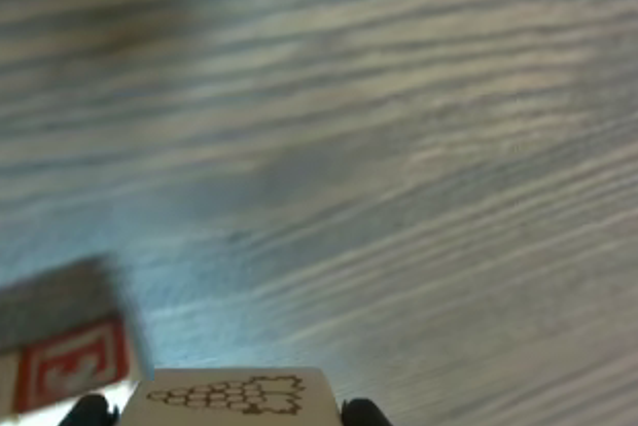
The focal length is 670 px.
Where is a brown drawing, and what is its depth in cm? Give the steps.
Position in the image: (260, 396)
Endpoints: (149, 395), (301, 395)
Size in the image = 301 - 149 = 152 px
Real size ~ 2.2 cm
Distance = focal length * real size / size in the image = 670 * 2.2 / 152 = 9.7 cm
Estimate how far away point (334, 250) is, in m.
0.196
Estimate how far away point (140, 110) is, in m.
0.167
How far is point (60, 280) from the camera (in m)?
0.179
